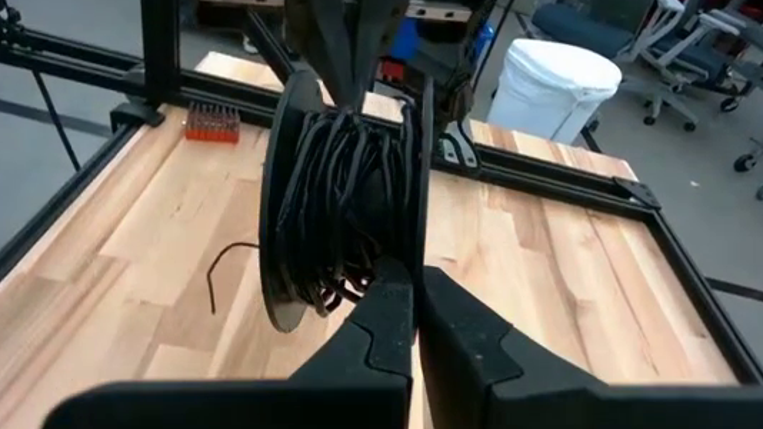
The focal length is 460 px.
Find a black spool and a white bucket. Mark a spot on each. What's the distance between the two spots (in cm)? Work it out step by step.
Black spool: pixel (300, 100), depth ≈ 13.3 cm
White bucket: pixel (557, 79), depth ≈ 160.6 cm
Gap in the image plane ≈ 78.5 cm
Depth gap = 160.6 - 13.3 = 147.3 cm
Distance = √(gap in the image plane² + depth gap²) = √(78.5² + 147.3²) = 166.9 cm
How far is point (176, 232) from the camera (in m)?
0.46
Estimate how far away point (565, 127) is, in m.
1.76
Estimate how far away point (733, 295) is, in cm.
192.9
